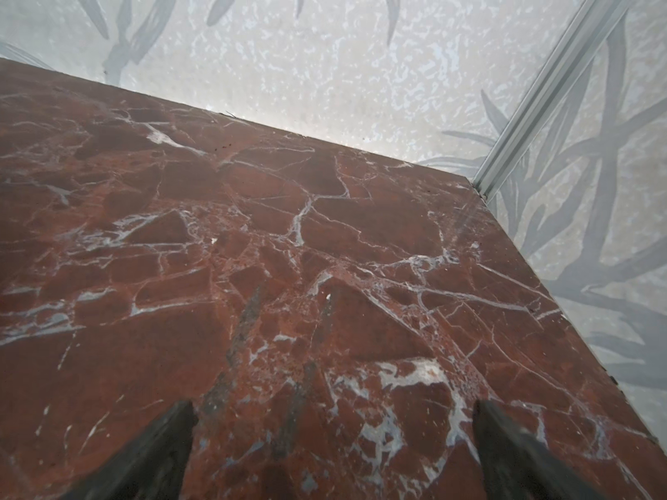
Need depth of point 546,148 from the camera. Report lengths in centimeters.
41.7cm

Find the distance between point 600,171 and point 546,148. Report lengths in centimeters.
8.8cm

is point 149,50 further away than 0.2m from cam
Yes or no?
yes

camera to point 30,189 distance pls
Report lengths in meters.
0.213m

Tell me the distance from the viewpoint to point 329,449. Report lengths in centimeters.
14.9cm

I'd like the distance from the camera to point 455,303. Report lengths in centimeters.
25.4cm

